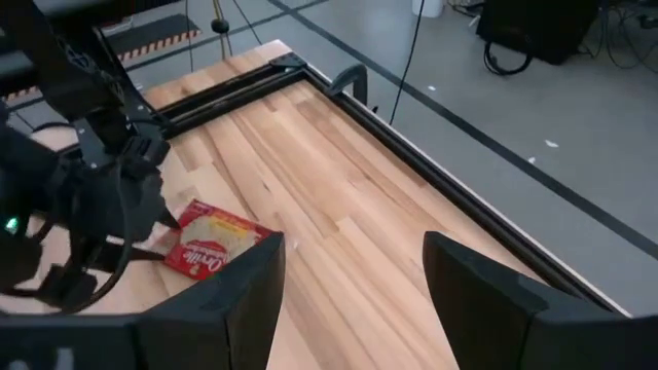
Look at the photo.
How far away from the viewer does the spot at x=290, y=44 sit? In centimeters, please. about 258.2 centimeters
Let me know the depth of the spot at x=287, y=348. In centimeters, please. about 37.5 centimeters
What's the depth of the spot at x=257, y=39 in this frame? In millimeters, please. about 2682 millimeters
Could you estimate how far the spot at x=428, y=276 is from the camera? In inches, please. about 4.0 inches
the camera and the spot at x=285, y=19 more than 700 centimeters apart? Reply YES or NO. NO
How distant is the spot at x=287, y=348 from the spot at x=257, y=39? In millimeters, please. about 2734 millimeters
